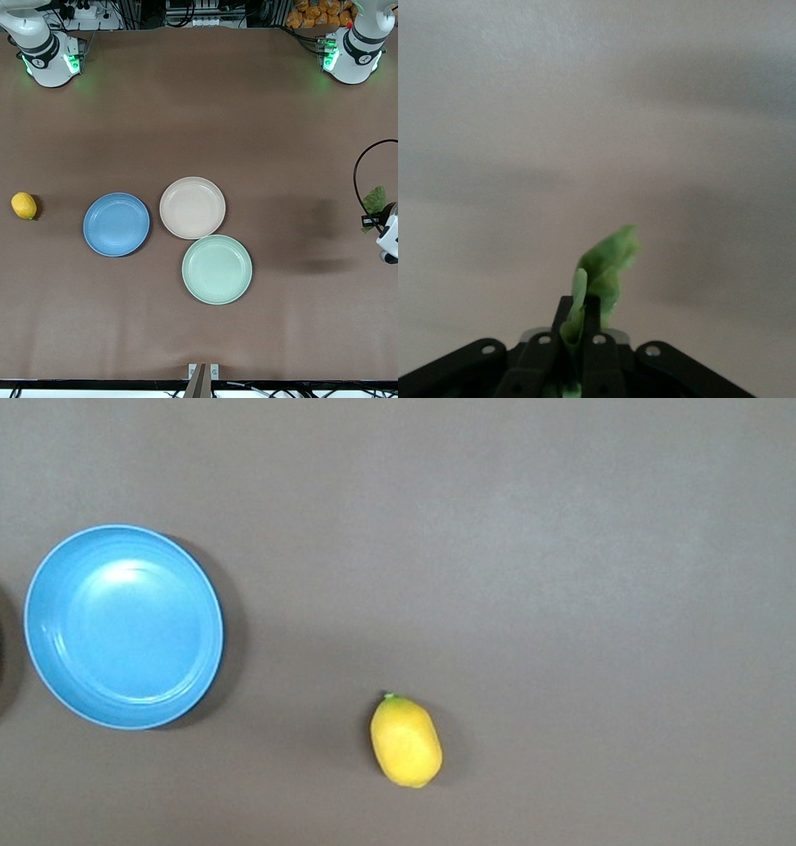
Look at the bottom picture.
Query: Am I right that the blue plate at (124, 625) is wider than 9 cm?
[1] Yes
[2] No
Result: [1]
